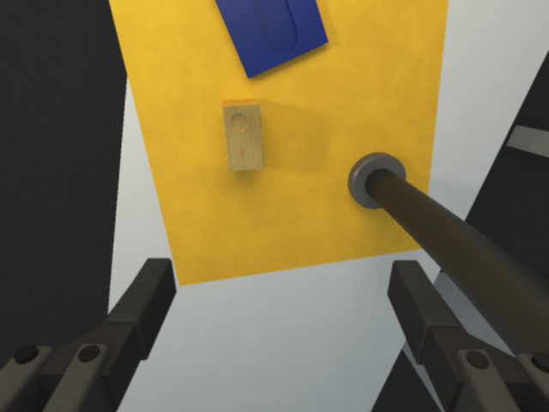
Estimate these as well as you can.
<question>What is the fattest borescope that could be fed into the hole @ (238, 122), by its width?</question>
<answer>22mm.</answer>
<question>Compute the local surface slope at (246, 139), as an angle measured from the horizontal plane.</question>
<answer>0 degrees.</answer>
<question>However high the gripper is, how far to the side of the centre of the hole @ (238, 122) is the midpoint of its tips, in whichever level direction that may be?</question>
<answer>7mm.</answer>
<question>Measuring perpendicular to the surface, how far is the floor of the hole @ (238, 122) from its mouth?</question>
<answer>5mm.</answer>
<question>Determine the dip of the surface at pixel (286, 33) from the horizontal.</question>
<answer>0 degrees.</answer>
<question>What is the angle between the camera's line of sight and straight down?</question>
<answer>24 degrees.</answer>
